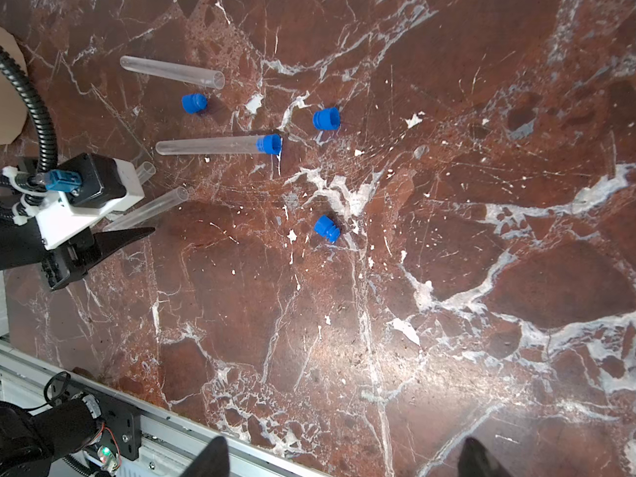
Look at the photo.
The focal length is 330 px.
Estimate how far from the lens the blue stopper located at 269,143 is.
0.310 m or so.
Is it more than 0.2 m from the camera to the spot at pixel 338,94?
Yes.
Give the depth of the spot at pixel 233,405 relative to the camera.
About 0.370 m from the camera.
